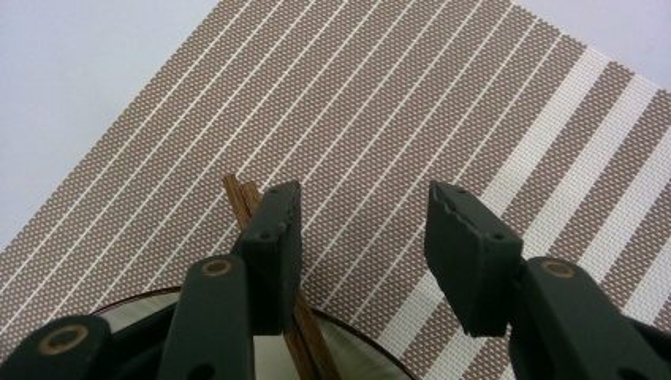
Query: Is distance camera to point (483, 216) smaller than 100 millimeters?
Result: Yes
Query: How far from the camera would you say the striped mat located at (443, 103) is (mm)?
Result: 151 millimeters
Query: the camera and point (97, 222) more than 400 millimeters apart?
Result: No
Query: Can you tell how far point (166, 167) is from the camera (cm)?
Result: 15 centimeters
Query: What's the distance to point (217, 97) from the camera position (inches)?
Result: 6 inches
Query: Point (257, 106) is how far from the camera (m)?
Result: 0.16 meters
